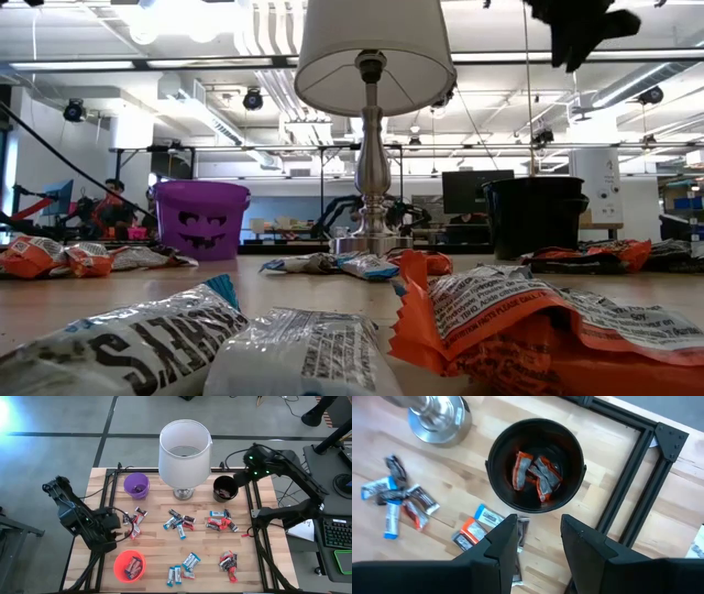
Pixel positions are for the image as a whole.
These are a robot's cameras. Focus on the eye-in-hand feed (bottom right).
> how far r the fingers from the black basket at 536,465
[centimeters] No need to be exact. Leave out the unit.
28
